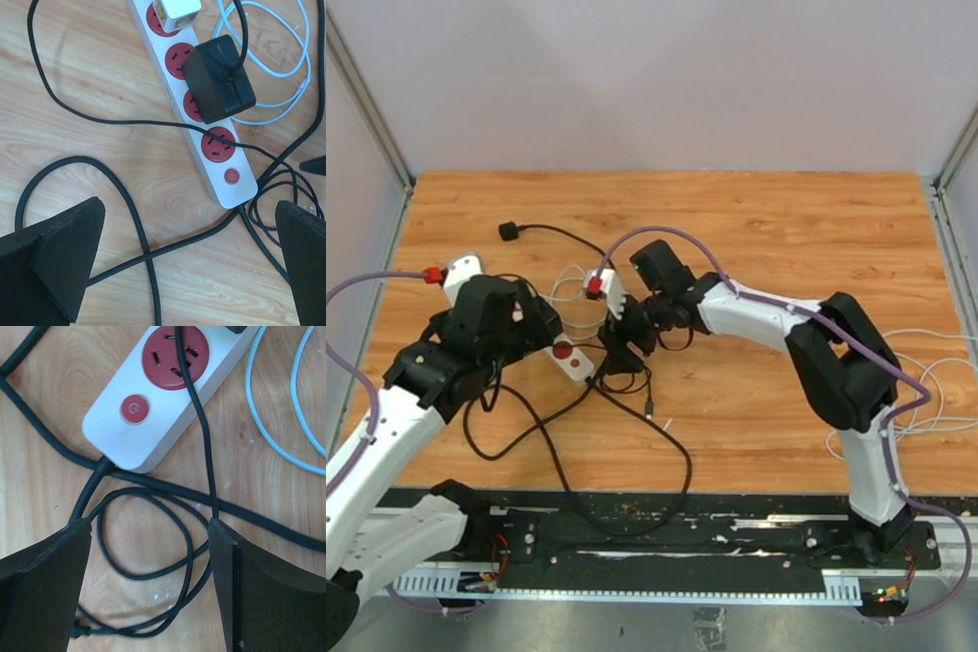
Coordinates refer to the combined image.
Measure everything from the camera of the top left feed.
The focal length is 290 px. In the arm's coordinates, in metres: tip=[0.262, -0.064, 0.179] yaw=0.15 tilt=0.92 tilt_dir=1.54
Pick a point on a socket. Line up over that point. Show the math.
Socket: at (218, 144)
Spot straight below the gripper: (155, 186)
Offset right in the picture ~ 0.059 m
Offset up in the picture ~ 0.045 m
Picture right, in the arm's axes = (cos(yaw), sin(yaw)) = (cos(0.15), sin(0.15)) = (0.989, 0.149)
Picture up, in the arm's axes = (-sin(yaw), cos(yaw)) = (-0.149, 0.989)
Move = offset right * picture right + offset up * picture up = 0.059 * (0.989, 0.149) + 0.045 * (-0.149, 0.989) = (0.052, 0.053) m
New position = tip + move = (0.262, -0.064) + (0.052, 0.053) = (0.314, -0.011) m
Length of the move = sqrt(0.052**2 + 0.053**2) = 0.074 m
Already lined up (within 0.02 m)? 0.074 >= 0.02, so no
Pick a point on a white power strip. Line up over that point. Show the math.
White power strip: at (216, 182)
Spot straight below the gripper: (155, 186)
Offset right in the picture ~ 0.060 m
Offset up in the picture ~ 0.007 m
Picture right, in the arm's axes = (cos(yaw), sin(yaw)) = (cos(0.15), sin(0.15)) = (0.989, 0.149)
Picture up, in the arm's axes = (-sin(yaw), cos(yaw)) = (-0.149, 0.989)
Move = offset right * picture right + offset up * picture up = 0.060 * (0.989, 0.149) + 0.007 * (-0.149, 0.989) = (0.058, 0.016) m
New position = tip + move = (0.262, -0.064) + (0.058, 0.016) = (0.320, -0.048) m
Length of the move = sqrt(0.058**2 + 0.016**2) = 0.060 m
Already lined up (within 0.02 m)? 0.060 >= 0.02, so no
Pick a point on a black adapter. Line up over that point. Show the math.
Black adapter: at (218, 78)
Spot straight below the gripper: (155, 186)
Offset right in the picture ~ 0.037 m
Offset up in the picture ~ 0.090 m
Picture right, in the arm's axes = (cos(yaw), sin(yaw)) = (cos(0.15), sin(0.15)) = (0.989, 0.149)
Picture up, in the arm's axes = (-sin(yaw), cos(yaw)) = (-0.149, 0.989)
Move = offset right * picture right + offset up * picture up = 0.037 * (0.989, 0.149) + 0.090 * (-0.149, 0.989) = (0.023, 0.095) m
New position = tip + move = (0.262, -0.064) + (0.023, 0.095) = (0.285, 0.031) m
Length of the move = sqrt(0.023**2 + 0.095**2) = 0.098 m
Already lined up (within 0.02 m)? 0.098 >= 0.02, so no
